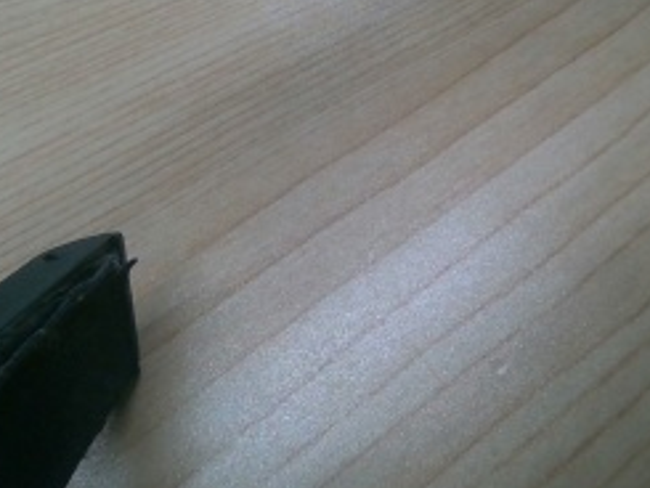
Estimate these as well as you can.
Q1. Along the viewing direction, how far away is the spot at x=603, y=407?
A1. I'd estimate 10 cm.

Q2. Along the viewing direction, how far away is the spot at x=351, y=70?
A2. I'd estimate 13 cm.

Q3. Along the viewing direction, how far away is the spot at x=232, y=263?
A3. I'd estimate 11 cm.

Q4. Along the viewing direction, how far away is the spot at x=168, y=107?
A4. I'd estimate 12 cm.

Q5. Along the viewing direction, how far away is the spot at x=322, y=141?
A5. I'd estimate 12 cm.

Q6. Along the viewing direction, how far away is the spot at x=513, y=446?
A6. I'd estimate 9 cm.

